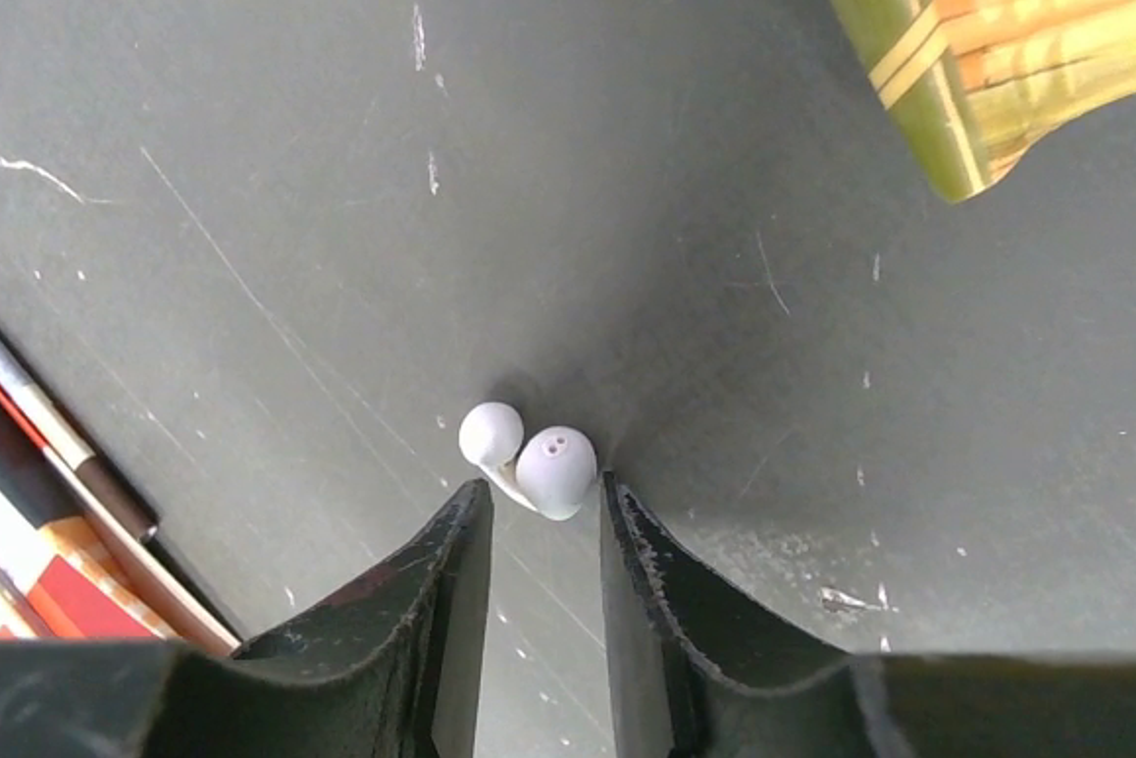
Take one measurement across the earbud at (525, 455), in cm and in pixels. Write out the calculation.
True span ≈ 2.8 cm
Edges: (461, 423), (589, 488)
Span in pixels = √((589 - 461)² + (488 - 423)²) = 144 px
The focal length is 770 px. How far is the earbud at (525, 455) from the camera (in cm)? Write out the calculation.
Distance = focal length · true span / span in pixels = 770 · 2.8 / 144 = 15.0 cm
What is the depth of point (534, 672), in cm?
18.8
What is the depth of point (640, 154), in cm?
11.9
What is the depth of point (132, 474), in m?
0.238
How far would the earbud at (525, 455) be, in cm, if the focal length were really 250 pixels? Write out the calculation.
Distance = focal length · true span / span in pixels = 250 · 2.8 / 144 = 4.9 cm
